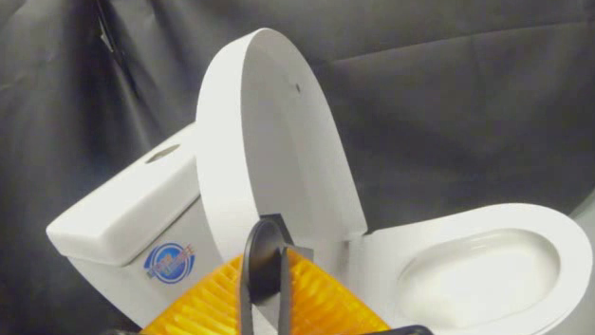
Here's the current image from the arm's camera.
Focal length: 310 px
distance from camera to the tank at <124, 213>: 20.5 centimeters
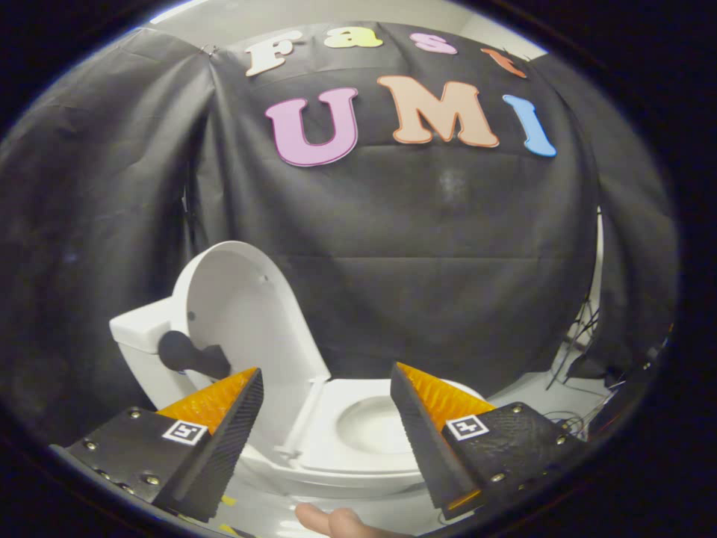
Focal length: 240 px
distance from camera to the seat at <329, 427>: 43.9 centimeters
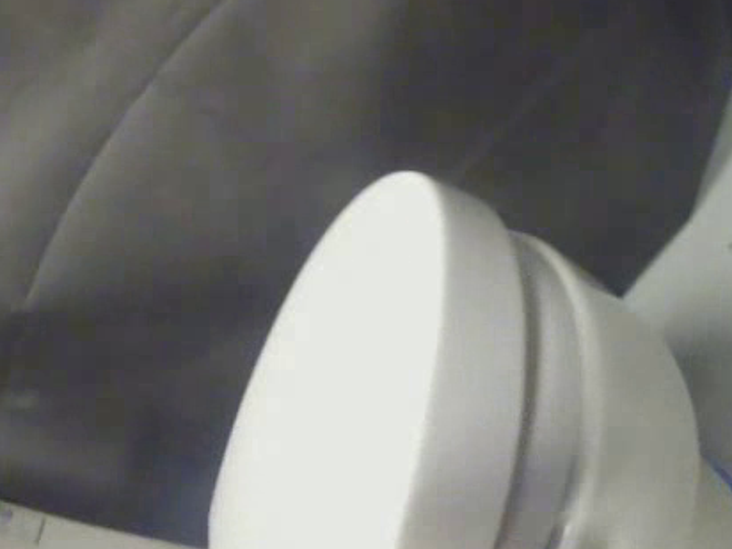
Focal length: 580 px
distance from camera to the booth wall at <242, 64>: 62.6 centimeters
